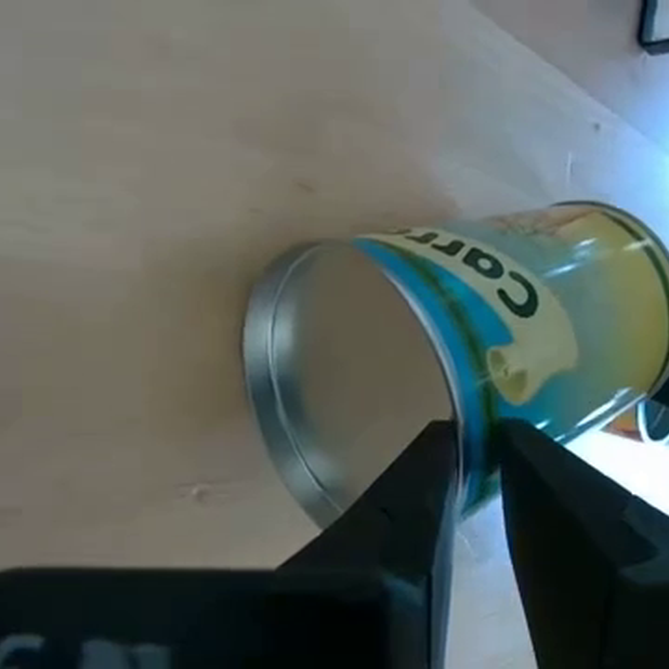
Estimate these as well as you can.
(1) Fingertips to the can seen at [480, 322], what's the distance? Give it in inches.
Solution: It's 0.9 in.
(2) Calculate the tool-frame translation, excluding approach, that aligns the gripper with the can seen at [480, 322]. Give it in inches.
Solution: It's 0.1 in to the right and 0.8 in up in the gripper's frame.
